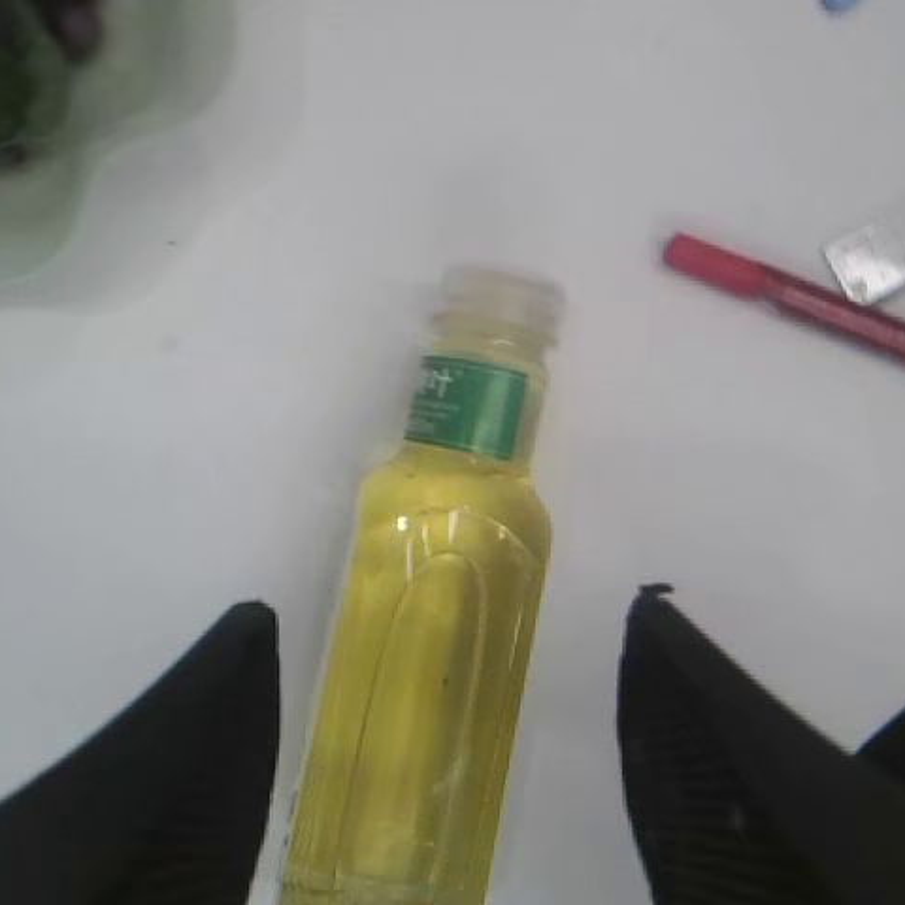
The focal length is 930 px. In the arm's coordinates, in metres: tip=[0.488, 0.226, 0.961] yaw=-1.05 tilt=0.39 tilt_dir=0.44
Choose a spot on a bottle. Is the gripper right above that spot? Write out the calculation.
Bottle: pixel (434, 658)
Going straight down, the gripper lands at: (426, 539)
Error right in the picture ~ 0.003 m
Error up in the picture ~ -0.034 m
Picture right, in the arm's axes = (cos(yaw), sin(yaw)) = (cos(-1.05), sin(-1.05)) = (0.498, -0.867)
Picture up, in the arm's axes = (-sin(yaw), cos(yaw)) = (0.867, 0.498)
Move = error right * picture right + error up * picture up = 0.003 * (0.498, -0.867) + (-0.034) * (0.867, 0.498) = (-0.028, -0.020) m
New position = tip + move = (0.488, 0.226) + (-0.028, -0.020) = (0.460, 0.206) m
Distance to move = sqrt((-0.028)**2 + (-0.020)**2) = 0.034 m
Lined up (within 0.02 m)? 0.034 >= 0.02, so no
